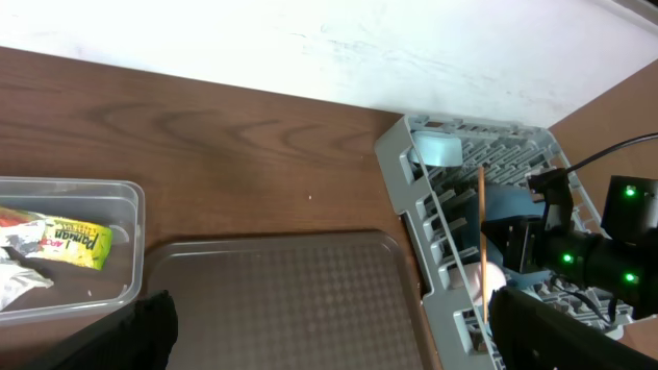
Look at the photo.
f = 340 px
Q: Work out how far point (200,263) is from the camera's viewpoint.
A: Depth: 18.1 in.
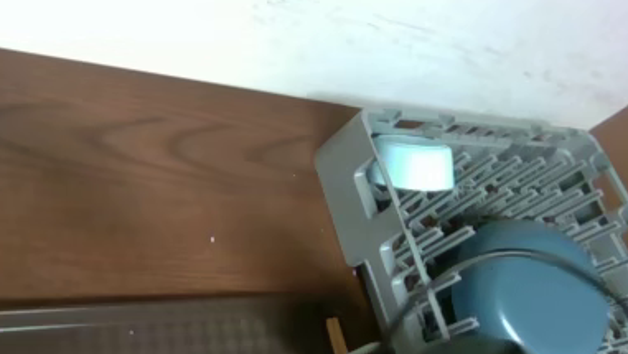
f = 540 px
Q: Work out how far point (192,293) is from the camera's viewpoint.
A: Depth: 20.6 in.
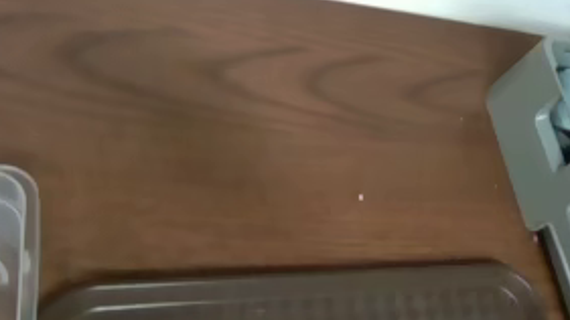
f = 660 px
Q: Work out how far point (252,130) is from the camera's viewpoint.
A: Depth: 22.8 in.
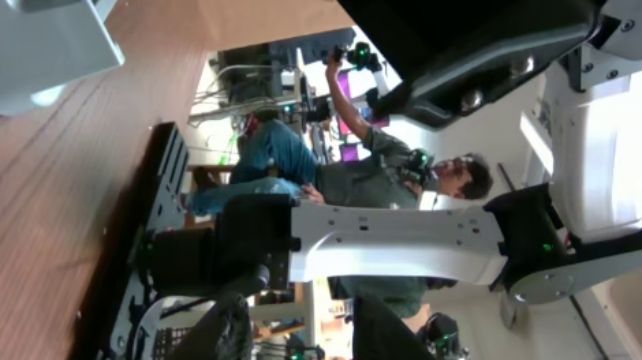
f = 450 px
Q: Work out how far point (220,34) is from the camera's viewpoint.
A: Depth: 33.7 in.
